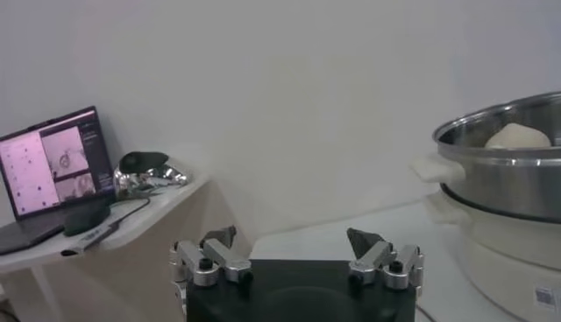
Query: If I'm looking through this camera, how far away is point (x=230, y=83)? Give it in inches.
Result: 28 in
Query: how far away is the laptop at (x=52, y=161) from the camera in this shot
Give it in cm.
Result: 81 cm
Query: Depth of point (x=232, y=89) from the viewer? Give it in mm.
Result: 724 mm
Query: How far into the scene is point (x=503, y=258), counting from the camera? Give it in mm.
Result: 334 mm
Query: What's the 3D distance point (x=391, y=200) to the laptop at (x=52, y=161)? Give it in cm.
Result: 94 cm
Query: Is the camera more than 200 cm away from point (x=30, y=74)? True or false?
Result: false
